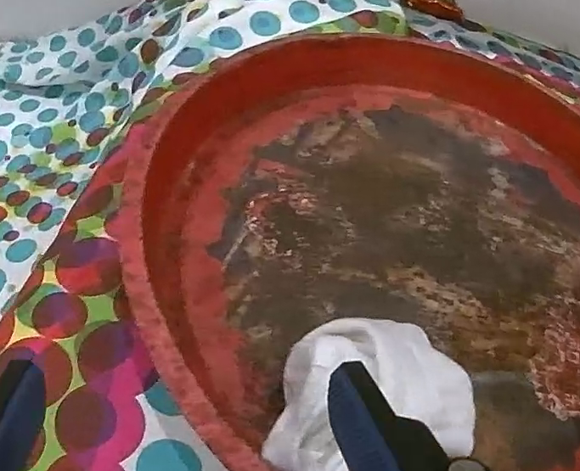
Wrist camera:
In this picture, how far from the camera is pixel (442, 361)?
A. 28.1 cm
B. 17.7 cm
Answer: B.
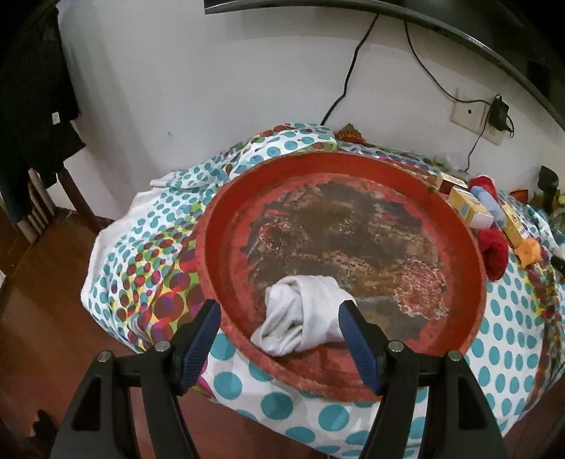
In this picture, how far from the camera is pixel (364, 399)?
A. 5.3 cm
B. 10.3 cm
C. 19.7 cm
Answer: B.
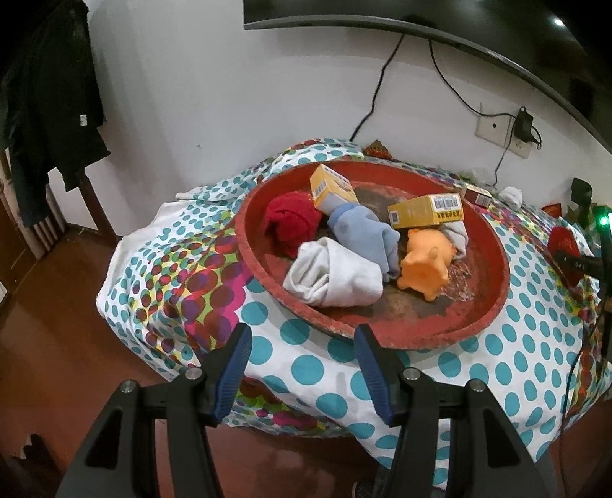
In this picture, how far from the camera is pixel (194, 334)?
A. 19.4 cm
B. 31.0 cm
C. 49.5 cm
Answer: A.
